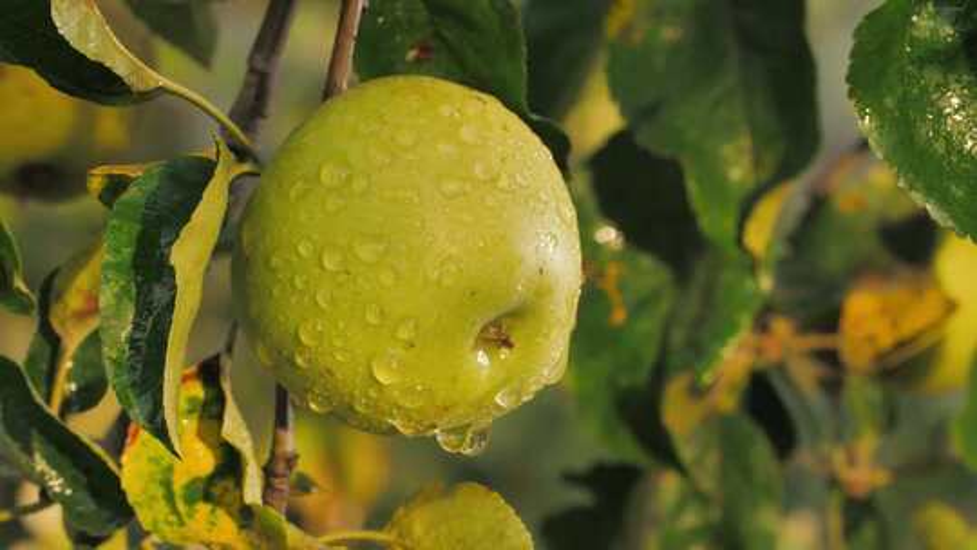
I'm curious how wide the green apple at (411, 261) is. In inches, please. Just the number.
2.8

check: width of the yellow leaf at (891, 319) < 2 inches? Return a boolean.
true

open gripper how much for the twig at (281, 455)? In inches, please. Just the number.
0.2

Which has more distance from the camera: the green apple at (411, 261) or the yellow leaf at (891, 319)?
yellow leaf

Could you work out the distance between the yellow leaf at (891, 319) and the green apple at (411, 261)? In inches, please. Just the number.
12.0

